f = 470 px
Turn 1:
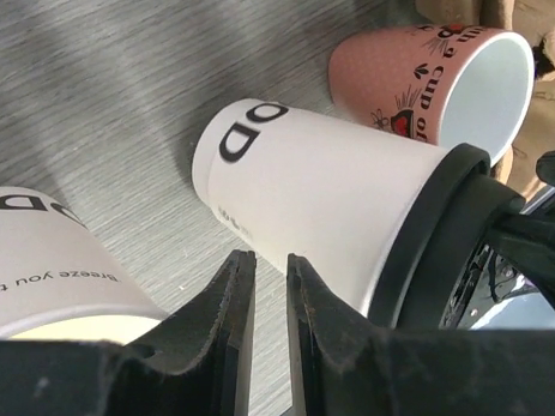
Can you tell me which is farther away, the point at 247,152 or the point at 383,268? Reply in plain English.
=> The point at 247,152 lies farther out.
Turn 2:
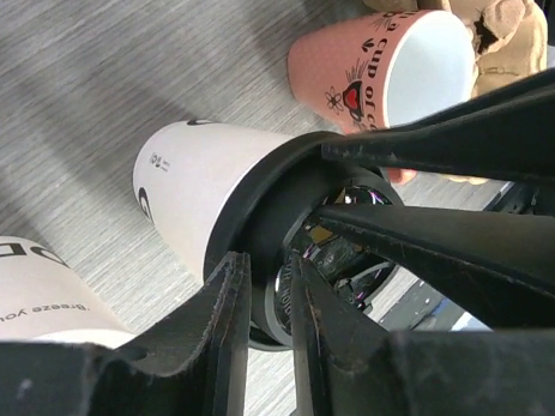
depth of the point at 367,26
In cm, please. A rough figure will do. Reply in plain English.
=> 23 centimetres, roughly.
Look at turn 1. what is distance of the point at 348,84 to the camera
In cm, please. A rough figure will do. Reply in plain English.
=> About 25 centimetres from the camera.
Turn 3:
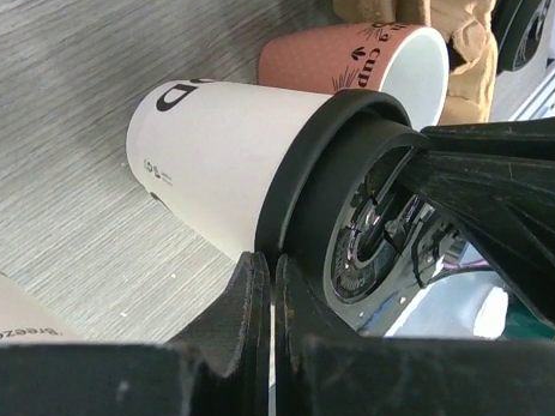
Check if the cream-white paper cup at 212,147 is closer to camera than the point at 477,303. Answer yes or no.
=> Yes.
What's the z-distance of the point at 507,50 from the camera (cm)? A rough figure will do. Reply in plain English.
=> The camera is 39 centimetres from the point at 507,50.
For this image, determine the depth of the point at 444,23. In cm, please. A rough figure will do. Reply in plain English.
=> Somewhere near 27 centimetres.
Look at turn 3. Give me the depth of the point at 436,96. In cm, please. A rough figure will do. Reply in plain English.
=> It's 25 centimetres away.
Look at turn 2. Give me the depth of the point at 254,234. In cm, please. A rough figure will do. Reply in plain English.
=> 15 centimetres, roughly.
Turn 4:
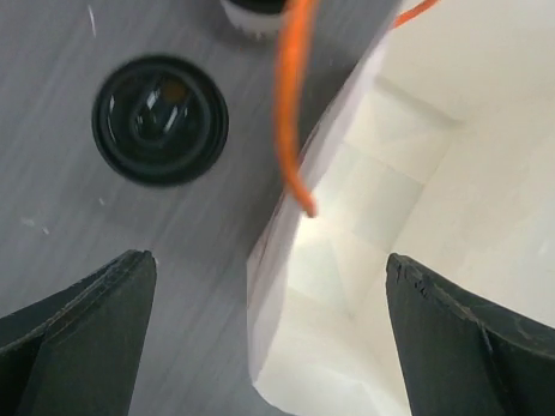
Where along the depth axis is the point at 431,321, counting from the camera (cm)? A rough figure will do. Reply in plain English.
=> 10 centimetres from the camera.
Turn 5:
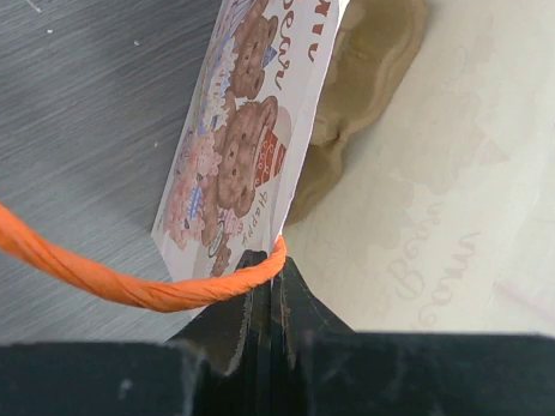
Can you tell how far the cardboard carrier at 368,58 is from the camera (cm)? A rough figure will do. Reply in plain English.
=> Maybe 30 centimetres.
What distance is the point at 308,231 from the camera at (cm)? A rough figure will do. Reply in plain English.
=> The camera is 35 centimetres from the point at 308,231.
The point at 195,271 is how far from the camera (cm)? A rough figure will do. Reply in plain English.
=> That's 21 centimetres.
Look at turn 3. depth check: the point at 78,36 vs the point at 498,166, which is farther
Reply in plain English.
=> The point at 78,36 is more distant.
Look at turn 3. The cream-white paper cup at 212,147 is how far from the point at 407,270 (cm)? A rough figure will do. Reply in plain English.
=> It comes to 39 centimetres.
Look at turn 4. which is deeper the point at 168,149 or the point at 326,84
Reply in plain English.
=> The more distant is the point at 326,84.
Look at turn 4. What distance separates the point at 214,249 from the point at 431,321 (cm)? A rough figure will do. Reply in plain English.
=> My estimate is 34 centimetres.
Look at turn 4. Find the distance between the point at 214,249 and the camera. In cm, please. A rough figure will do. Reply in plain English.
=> Depth: 43 centimetres.
